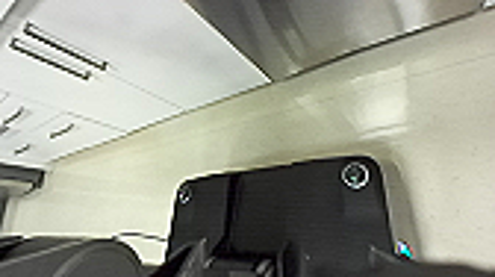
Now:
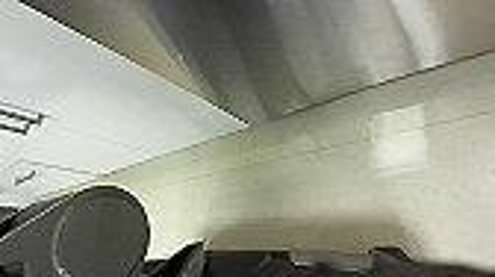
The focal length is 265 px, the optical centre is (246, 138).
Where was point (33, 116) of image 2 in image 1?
[98, 62]
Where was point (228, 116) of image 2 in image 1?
[255, 70]
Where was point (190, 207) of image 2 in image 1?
[214, 153]
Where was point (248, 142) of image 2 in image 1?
[267, 97]
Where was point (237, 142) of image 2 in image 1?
[256, 98]
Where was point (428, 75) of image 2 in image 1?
[414, 39]
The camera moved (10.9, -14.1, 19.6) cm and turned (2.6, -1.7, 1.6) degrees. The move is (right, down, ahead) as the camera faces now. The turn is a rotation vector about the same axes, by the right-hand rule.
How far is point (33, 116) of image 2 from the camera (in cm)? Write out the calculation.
Match in image 1: (98, 62)
Lens distortion: small
With the camera's turn undone = (98, 62) rotated by (-2.6, 1.7, -1.6) degrees = (108, 80)
Disparity in x = 108 - 33 = 75 px
Pixels from centre = 108 - 246 = -138 px
Depth = (focal length * move right - pixels from centre * move ahead) / disparity = (265 * 10.9 - (-138) * 19.6) / 75 = (2888.5 - (-2704.8)) / 75 = 5593.3 / 75 = 74.6 cm
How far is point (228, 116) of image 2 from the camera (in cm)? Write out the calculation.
Match in image 1: (255, 70)
Lens distortion: small
With the camera's turn undone = (255, 70) rotated by (-2.6, 1.7, -1.6) degrees = (261, 82)
Disparity in y = 82 - 116 = -34 px
Pixels from centre = 82 - 138 = -56 px
Depth = (focal length * move down - pixels from centre * move ahead) / disparity = (265 * (-14.1) - (-56) * 19.6) / (-34) = (-3736.5 - (-1097.6)) / (-34) = -2638.9 / (-34) = 77.6 cm
